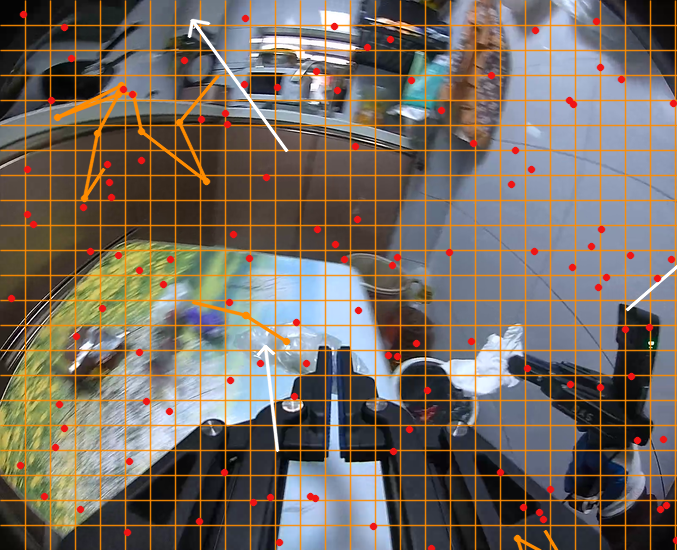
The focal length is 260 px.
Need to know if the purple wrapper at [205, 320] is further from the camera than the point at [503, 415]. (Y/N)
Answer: N
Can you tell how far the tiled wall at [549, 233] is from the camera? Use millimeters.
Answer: 433 mm
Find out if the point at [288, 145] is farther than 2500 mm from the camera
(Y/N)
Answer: N
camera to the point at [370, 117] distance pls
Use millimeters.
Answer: 1336 mm
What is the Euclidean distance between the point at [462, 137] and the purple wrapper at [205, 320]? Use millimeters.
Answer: 950 mm
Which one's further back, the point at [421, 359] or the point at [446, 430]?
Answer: The point at [421, 359]
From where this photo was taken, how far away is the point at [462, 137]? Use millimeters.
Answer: 739 mm
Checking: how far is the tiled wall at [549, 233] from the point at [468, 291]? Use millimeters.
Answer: 359 mm
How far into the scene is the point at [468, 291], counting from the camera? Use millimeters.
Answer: 758 mm
